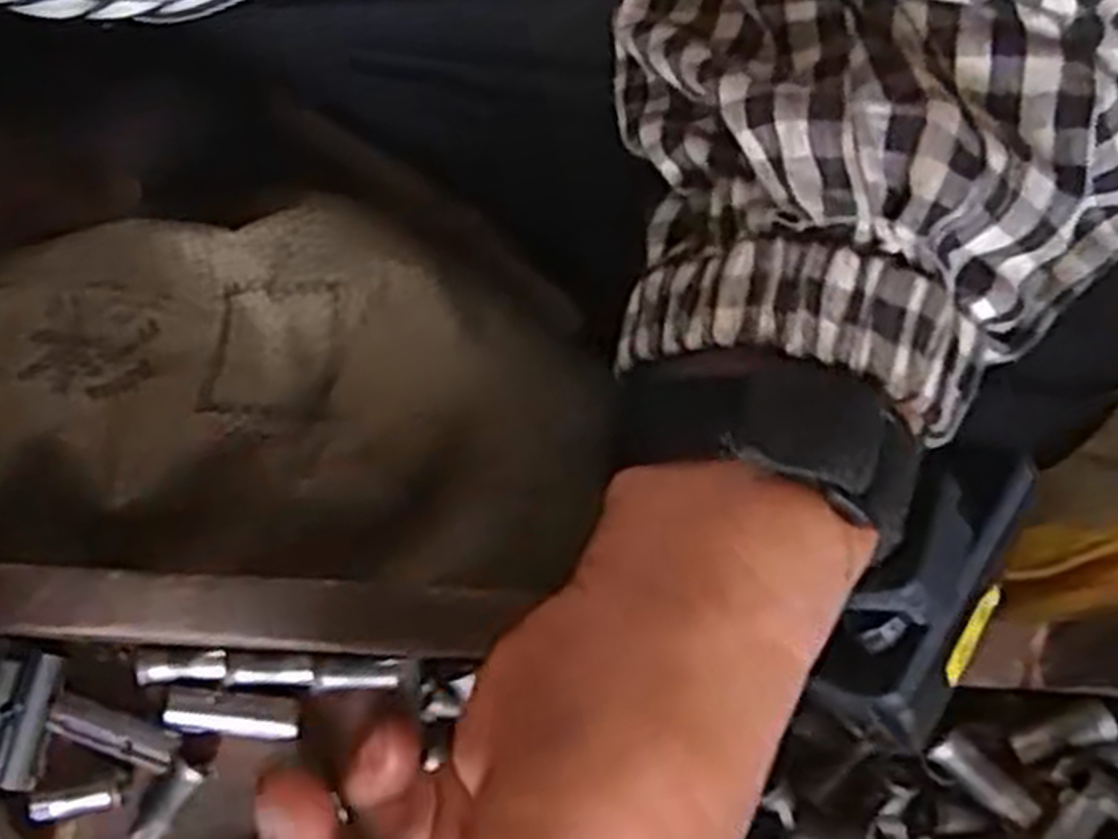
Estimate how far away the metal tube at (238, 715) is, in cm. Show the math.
Edge pixels: (162, 710), (297, 722)
True size ≈ 3.8 cm
Apparent size = √((297 − 162)² + (722 − 710)²) = 136 px
Focal length ≈ 1150 px
Depth = focal length × true size / apparent size = 1150 × 3.8 / 136 = 32.1 cm
